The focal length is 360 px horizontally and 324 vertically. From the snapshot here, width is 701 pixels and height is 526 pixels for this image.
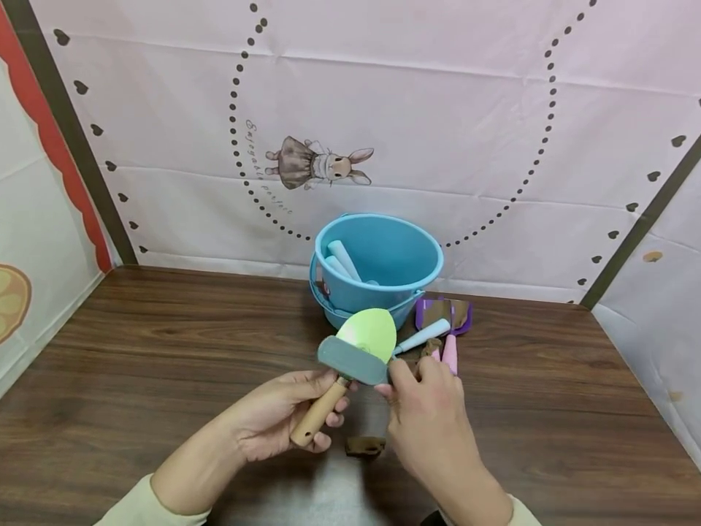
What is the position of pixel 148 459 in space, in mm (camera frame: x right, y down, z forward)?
(-257, 278, 453)

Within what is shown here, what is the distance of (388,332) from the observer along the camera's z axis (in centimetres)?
43.3

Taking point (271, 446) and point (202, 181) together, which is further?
point (202, 181)

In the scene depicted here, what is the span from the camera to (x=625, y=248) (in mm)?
647

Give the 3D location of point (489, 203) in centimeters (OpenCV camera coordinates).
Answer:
(24.6, -11.7, 62.6)

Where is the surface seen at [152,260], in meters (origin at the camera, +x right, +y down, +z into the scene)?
(-0.396, -0.007, 0.714)

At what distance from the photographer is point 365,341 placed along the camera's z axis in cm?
42.2

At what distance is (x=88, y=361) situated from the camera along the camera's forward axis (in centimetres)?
54.9

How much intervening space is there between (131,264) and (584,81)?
33.74 inches

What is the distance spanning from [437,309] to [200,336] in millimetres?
429

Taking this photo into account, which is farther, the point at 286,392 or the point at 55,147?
the point at 55,147

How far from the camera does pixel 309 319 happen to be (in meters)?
0.656

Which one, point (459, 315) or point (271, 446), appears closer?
point (271, 446)

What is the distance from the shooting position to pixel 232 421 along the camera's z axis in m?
0.338

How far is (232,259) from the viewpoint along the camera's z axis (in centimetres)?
70.8

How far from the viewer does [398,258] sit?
2.111 feet

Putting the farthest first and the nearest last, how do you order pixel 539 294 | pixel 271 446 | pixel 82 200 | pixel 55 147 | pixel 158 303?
1. pixel 539 294
2. pixel 158 303
3. pixel 82 200
4. pixel 55 147
5. pixel 271 446

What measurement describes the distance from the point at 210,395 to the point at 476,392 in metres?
0.408

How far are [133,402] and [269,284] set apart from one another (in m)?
0.308

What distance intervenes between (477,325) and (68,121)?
30.39 inches

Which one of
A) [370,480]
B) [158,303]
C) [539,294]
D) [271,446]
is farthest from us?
[539,294]

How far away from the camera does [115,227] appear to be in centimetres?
66.2

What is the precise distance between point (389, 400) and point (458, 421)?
0.244 ft
